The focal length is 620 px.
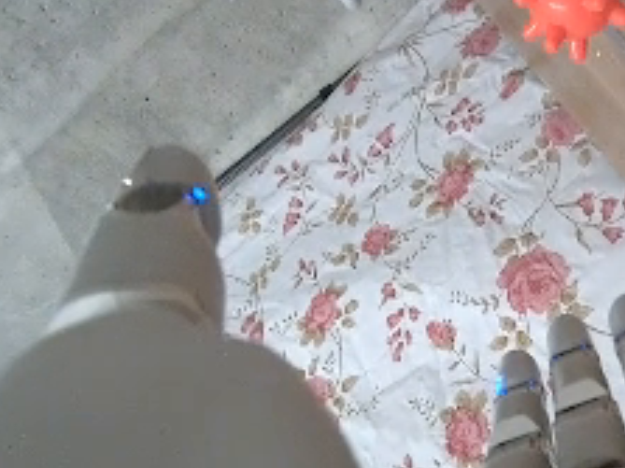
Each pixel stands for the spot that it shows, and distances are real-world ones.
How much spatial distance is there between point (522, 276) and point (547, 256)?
0.118ft

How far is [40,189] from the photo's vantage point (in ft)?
3.786

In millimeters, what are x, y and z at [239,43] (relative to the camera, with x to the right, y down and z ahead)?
(-96, -264, 1068)

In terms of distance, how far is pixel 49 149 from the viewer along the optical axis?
111.8cm

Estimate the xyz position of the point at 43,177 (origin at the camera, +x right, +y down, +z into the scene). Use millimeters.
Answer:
(-406, -70, 1146)

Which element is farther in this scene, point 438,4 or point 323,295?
point 438,4

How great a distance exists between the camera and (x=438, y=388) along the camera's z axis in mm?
711

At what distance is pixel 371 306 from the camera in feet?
2.700

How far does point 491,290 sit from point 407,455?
0.205 m

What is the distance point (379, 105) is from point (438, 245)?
266 mm

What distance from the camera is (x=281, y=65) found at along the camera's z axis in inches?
43.62

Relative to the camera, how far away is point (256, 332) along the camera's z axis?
3.099ft

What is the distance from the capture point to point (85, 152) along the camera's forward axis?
1132 millimetres

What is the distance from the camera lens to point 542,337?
0.649m

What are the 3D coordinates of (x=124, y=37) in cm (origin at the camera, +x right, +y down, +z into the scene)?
(-25.0, -24.9, 103.0)

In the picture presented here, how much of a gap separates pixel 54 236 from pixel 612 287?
95.8 cm

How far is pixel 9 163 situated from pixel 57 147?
73 mm

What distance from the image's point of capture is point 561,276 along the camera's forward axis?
0.663 metres

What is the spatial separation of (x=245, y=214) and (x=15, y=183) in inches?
14.06
